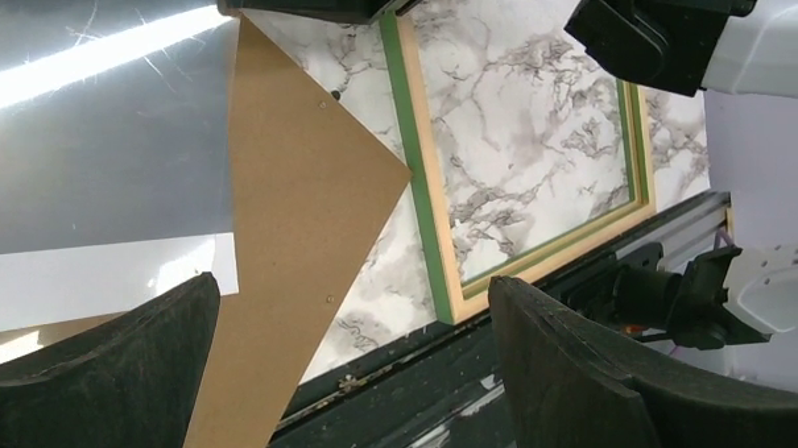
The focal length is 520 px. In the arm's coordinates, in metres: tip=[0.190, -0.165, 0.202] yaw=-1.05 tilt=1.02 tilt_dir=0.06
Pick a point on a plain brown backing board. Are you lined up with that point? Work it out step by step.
Plain brown backing board: at (318, 186)
Going straight down, the gripper lands at: (179, 256)
Error right in the picture ≈ 0.091 m
Error up in the picture ≈ 0.045 m
Picture right, in the arm's axes = (cos(yaw), sin(yaw)) = (cos(-1.05), sin(-1.05)) = (0.498, -0.867)
Picture up, in the arm's axes = (-sin(yaw), cos(yaw)) = (0.867, 0.498)
Move = error right × picture right + error up × picture up = 0.091 × (0.498, -0.867) + 0.045 × (0.867, 0.498) = (0.084, -0.056) m
New position = tip + move = (0.190, -0.165) + (0.084, -0.056) = (0.274, -0.221) m
Length of the move = √(0.084² + (-0.056)²) = 0.101 m
Lined up (within 0.02 m)? 0.101 ≥ 0.02, so no
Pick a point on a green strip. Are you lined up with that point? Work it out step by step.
Green strip: at (397, 70)
Going straight down, the gripper lands at: (179, 256)
Error right in the picture ≈ 0.153 m
Error up in the picture ≈ 0.131 m
Picture right, in the arm's axes = (cos(yaw), sin(yaw)) = (cos(-1.05), sin(-1.05)) = (0.498, -0.867)
Picture up, in the arm's axes = (-sin(yaw), cos(yaw)) = (0.867, 0.498)
Move = error right × picture right + error up × picture up = 0.153 × (0.498, -0.867) + 0.131 × (0.867, 0.498) = (0.190, -0.067) m
New position = tip + move = (0.190, -0.165) + (0.190, -0.067) = (0.380, -0.232) m
Length of the move = √(0.190² + (-0.067)²) = 0.201 m
Lined up (within 0.02 m)? 0.201 ≥ 0.02, so no
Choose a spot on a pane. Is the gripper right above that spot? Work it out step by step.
Pane: at (524, 106)
Going straight down, the gripper lands at: (179, 256)
Error right in the picture ≈ 0.309 m
Error up in the picture ≈ 0.127 m
Picture right, in the arm's axes = (cos(yaw), sin(yaw)) = (cos(-1.05), sin(-1.05)) = (0.498, -0.867)
Picture up, in the arm's axes = (-sin(yaw), cos(yaw)) = (0.867, 0.498)
Move = error right × picture right + error up × picture up = 0.309 × (0.498, -0.867) + 0.127 × (0.867, 0.498) = (0.264, -0.205) m
New position = tip + move = (0.190, -0.165) + (0.264, -0.205) = (0.454, -0.370) m
Length of the move = √(0.264² + (-0.205)²) = 0.334 m
Lined up (within 0.02 m)? 0.334 ≥ 0.02, so no
